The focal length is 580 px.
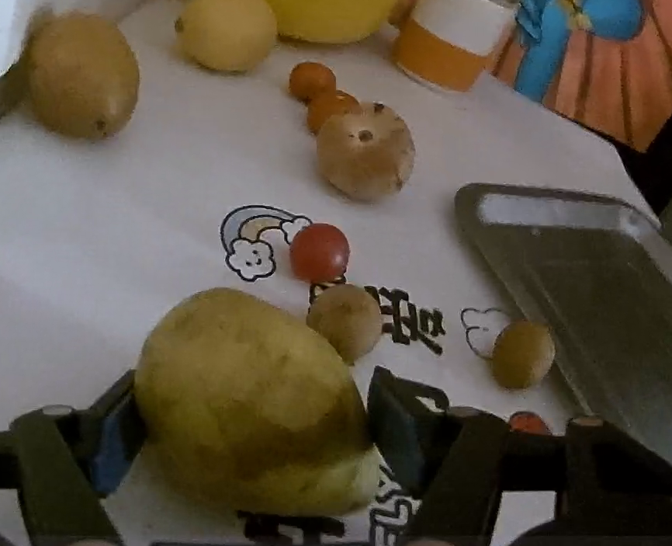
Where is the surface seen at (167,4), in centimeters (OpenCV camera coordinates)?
(-12.6, -20.8, 39.7)

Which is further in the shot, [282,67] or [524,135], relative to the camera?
[524,135]

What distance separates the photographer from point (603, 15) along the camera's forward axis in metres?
0.801

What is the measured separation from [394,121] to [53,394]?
19.9 cm

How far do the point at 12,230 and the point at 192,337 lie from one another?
108 millimetres

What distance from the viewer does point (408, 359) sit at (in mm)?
224

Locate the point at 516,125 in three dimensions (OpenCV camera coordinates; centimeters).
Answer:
(16.5, -13.0, 49.0)

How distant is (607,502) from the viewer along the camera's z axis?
69 millimetres

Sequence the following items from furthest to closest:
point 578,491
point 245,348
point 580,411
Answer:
point 580,411
point 245,348
point 578,491

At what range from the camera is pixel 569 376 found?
0.239 meters

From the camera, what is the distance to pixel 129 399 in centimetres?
12.6

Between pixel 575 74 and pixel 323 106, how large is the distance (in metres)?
0.736

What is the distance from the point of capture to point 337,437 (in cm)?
12.7

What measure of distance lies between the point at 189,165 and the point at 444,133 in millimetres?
213

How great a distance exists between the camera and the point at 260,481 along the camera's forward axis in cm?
12.0

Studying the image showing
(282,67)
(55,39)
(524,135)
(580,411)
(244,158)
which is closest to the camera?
(55,39)

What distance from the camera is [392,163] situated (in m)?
0.270

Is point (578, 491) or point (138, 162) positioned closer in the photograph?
point (578, 491)

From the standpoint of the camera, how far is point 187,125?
0.930 feet

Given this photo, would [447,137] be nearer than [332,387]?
No

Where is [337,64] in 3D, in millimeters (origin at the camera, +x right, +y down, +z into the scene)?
(3, -160, 424)

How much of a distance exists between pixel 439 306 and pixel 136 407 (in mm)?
161

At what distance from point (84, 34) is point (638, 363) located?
0.322 m
